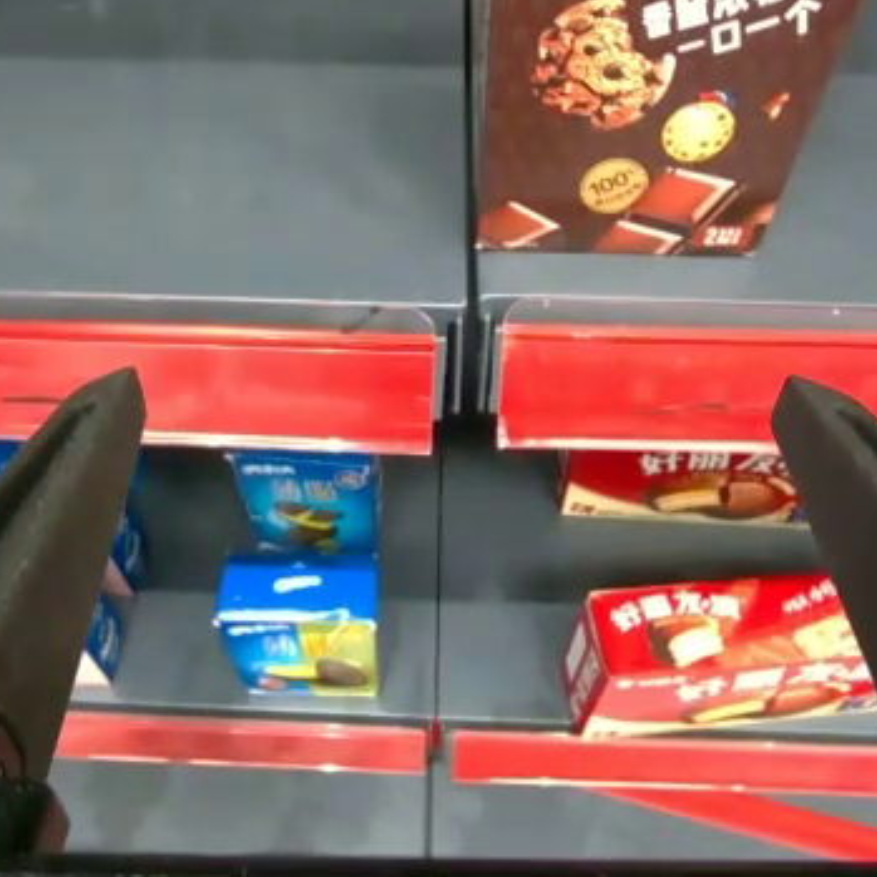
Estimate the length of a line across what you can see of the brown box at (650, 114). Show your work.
Physical size ≈ 9.1 cm
Opposite edges: (483, 114), (812, 114)
Size in pixels = 812 − 483 = 329 px
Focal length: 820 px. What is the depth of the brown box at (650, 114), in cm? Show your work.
Depth = focal length × physical size ÷ size in pixels = 820 × 9.1 ÷ 329 = 22.7 cm
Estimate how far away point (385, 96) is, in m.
0.331
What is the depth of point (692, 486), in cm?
66.9
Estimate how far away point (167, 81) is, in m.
0.339
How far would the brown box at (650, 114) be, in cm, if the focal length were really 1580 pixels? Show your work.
Depth = focal length × physical size ÷ size in pixels = 1580 × 9.1 ÷ 329 = 43.7 cm
